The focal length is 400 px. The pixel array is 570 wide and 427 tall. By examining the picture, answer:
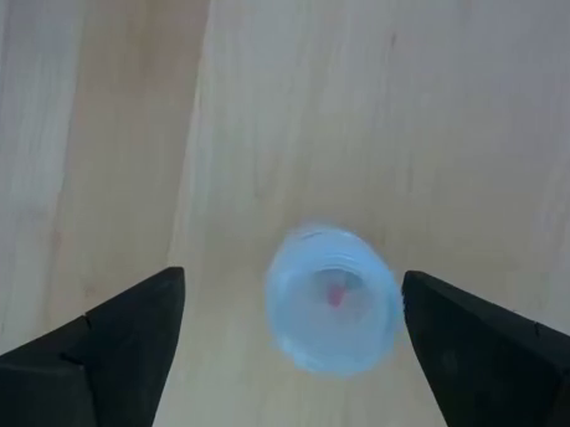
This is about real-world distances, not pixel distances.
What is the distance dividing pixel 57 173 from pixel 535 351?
16.2 centimetres

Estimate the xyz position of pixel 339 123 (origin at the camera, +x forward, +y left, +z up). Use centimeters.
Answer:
(14.8, -2.0, 3.3)

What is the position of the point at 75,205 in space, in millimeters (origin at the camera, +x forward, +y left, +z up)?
(154, 84, 3)

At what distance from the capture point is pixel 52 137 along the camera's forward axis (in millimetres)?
153

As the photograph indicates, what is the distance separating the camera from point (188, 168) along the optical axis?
0.152m

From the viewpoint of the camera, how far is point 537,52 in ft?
0.474

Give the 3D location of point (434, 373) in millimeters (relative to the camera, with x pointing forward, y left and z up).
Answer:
(92, -33, -36)

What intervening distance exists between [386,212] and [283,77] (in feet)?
0.204

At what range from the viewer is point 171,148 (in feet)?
0.496

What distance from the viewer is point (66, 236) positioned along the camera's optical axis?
15.5cm

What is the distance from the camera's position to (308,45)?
147mm

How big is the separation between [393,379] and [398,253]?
0.157 feet

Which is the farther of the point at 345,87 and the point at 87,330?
the point at 345,87

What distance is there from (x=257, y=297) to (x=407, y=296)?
6.6cm

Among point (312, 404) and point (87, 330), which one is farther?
point (312, 404)

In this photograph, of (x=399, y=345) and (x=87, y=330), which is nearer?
(x=87, y=330)

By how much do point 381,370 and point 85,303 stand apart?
12.0cm

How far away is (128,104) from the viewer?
0.495 feet

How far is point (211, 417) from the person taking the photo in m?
0.157

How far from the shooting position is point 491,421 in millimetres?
73

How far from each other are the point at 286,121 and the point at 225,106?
2.3cm
